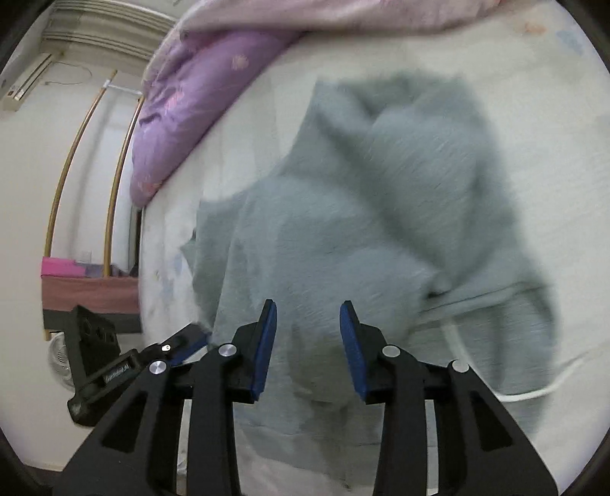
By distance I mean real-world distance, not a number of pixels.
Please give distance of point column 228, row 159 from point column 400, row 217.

About 0.292 m

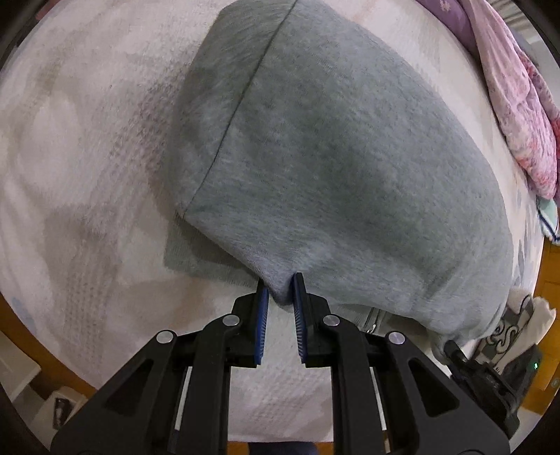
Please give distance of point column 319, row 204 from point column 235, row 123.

About 0.066 m

